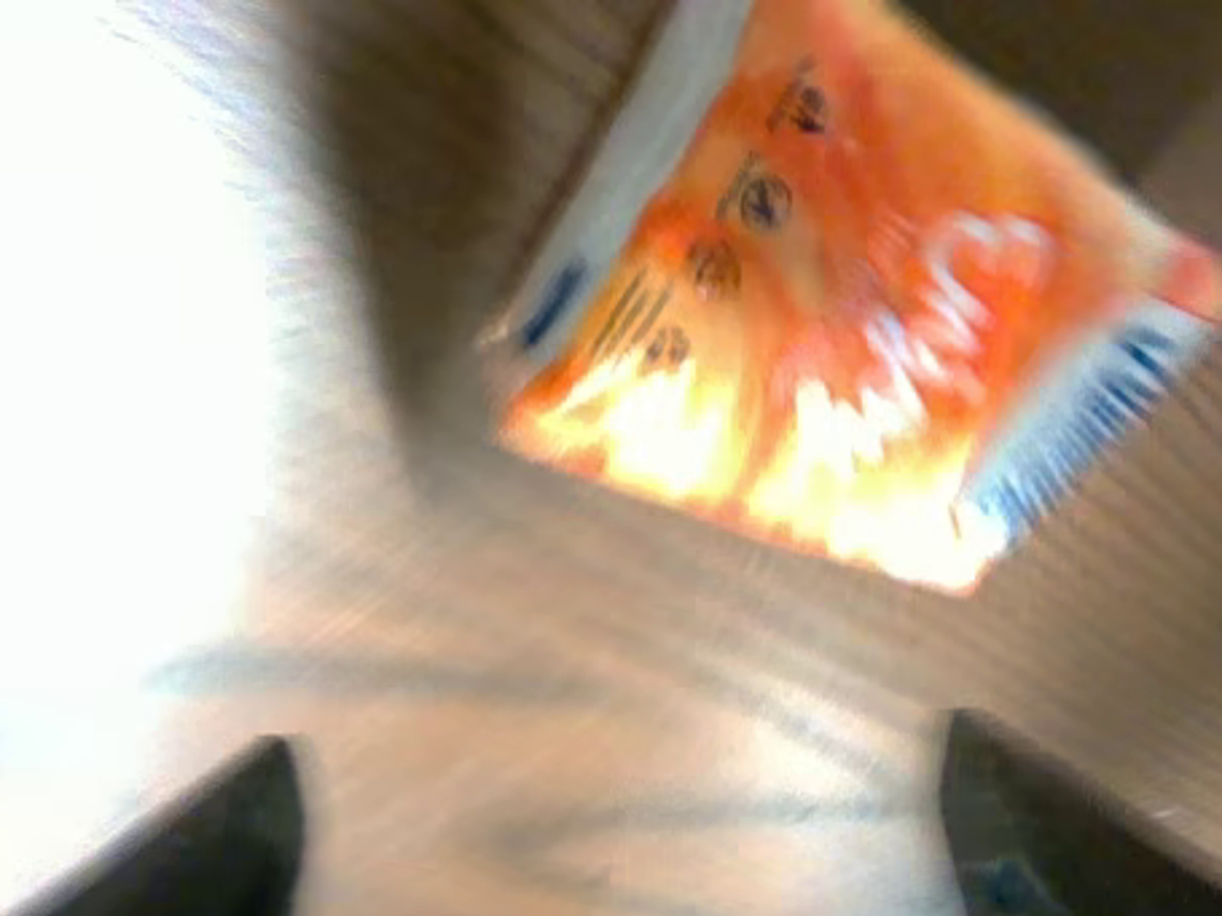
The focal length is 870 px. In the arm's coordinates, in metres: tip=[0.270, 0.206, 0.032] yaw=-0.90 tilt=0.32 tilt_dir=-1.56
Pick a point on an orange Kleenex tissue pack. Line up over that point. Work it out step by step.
Orange Kleenex tissue pack: pixel (858, 312)
Spot straight below the gripper: (522, 526)
Error right in the picture ≈ 0.029 m
Error up in the picture ≈ 0.048 m
Picture right, in the arm's axes = (cos(yaw), sin(yaw)) = (cos(-0.90), sin(-0.90)) = (0.622, -0.783)
Picture up, in the arm's axes = (-sin(yaw), cos(yaw)) = (0.783, 0.622)
Move = error right × picture right + error up × picture up = 0.029 × (0.622, -0.783) + 0.048 × (0.783, 0.622) = (0.056, 0.007) m
Target = tip + move = (0.270, 0.206) + (0.056, 0.007) = (0.326, 0.213) m
Length of the move = √(0.056² + 0.007²) = 0.056 m
Lined up to begin with (within 0.02 m)? 0.056 ≥ 0.02, so no
